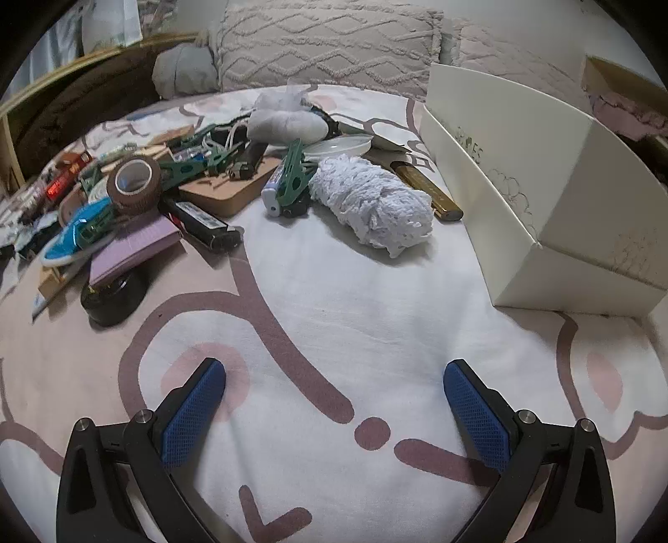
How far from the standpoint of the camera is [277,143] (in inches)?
7.50

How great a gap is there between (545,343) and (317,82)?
75.2cm

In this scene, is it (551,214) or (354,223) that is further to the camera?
(354,223)

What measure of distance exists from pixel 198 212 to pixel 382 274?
4.80 inches

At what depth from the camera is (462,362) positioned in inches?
3.72

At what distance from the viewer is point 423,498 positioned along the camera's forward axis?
0.065m

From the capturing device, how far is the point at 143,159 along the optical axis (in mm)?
128

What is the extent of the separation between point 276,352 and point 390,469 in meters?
0.065

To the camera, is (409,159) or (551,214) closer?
(551,214)

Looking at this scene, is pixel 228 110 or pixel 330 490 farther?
pixel 228 110

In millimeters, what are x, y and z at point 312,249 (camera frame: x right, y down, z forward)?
(-13, -21, 143)

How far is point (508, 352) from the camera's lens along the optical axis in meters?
0.107

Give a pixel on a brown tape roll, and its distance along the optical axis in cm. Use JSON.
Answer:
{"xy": [134, 184], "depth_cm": 12.8}

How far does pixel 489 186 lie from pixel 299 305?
135mm

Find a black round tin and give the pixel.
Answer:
[113, 297]

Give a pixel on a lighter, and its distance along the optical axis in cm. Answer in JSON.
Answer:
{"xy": [201, 222], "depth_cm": 13.7}

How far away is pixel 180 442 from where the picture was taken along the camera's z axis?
60mm

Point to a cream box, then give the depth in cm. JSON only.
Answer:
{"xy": [543, 201], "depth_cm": 8.7}

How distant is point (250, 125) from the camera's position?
0.183 m

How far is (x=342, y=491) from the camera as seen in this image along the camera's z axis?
0.222 feet

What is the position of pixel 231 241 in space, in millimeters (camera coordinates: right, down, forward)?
(-61, -27, 141)
